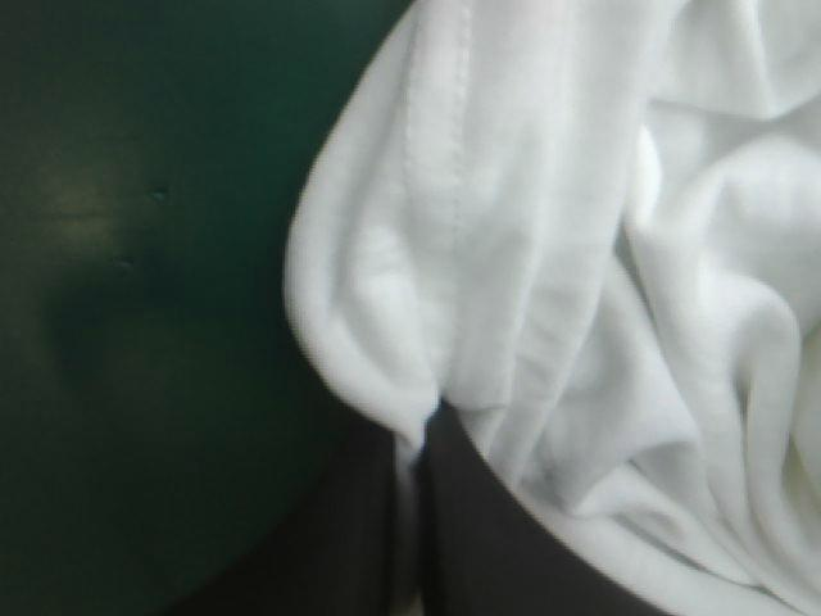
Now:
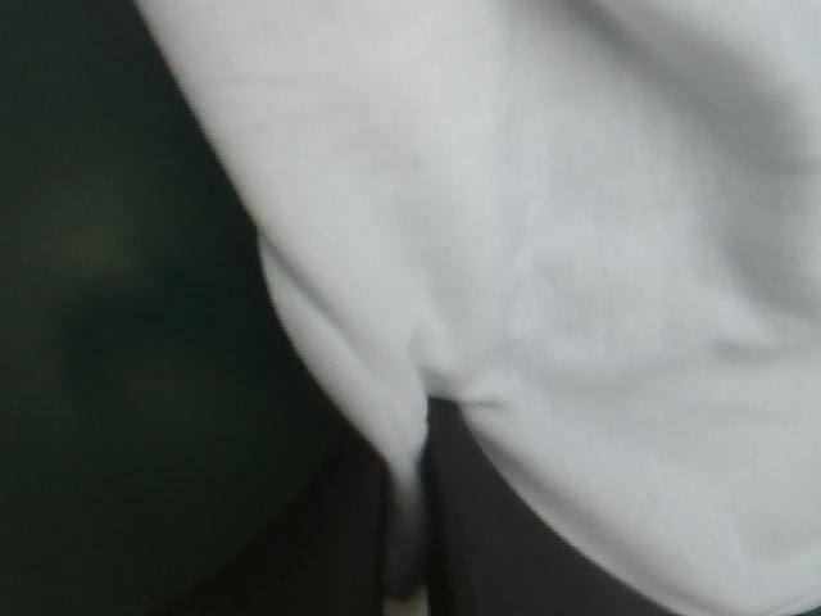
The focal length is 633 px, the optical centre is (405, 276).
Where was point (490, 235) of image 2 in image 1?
[605, 433]
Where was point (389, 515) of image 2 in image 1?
on the gripper
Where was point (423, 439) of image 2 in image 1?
on the gripper
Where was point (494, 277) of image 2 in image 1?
[603, 467]
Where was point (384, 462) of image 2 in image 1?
on the gripper
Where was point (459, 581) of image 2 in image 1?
on the gripper
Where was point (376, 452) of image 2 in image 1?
on the gripper
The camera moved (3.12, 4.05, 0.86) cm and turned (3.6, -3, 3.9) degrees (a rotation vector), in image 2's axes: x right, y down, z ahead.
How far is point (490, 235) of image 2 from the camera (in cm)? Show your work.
Same point in image 1: (605, 433)
Lens distortion: small
Corrected for the turn = (605, 433) rotated by (-3.6, 3, -3.9) degrees = (658, 464)
Disparity in y = 464 - 235 = 229 px
Pixels from centre = 464 - 276 = 188 px
Depth = (focal length * move down - pixels from centre * move ahead) / disparity = (633 * 4.05 - 188 * 0.86) / 229 = (2563.65 - 161.68) / 229 = 2401.97 / 229 = 10.5 cm
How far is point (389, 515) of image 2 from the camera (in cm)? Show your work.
Same point in image 1: it moves with the camera, so can't triangulate
Estimated depth ≈ 9.7 cm
